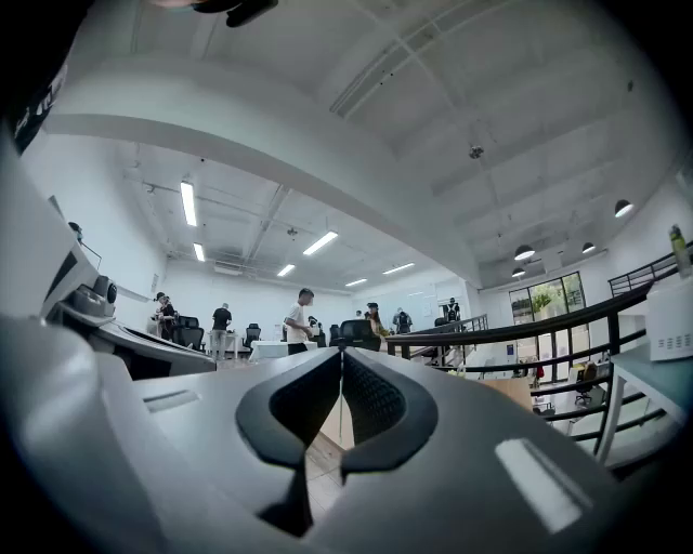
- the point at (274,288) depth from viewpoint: 630.8 cm.
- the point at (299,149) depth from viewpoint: 110.3 cm.
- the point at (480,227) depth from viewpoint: 428.0 cm.
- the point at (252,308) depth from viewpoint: 563.3 cm.
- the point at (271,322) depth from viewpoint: 586.2 cm.
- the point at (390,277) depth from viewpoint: 657.5 cm.
